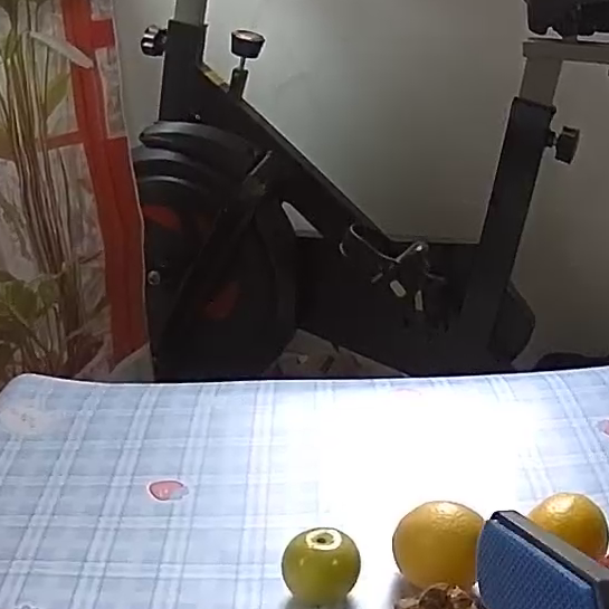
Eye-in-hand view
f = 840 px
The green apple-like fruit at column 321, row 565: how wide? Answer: 4.5 cm.
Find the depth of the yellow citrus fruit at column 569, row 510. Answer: 44.5 cm.
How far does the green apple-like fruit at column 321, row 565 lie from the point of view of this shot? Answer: 45.7 cm.
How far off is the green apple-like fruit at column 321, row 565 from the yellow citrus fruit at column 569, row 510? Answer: 14.8 cm.
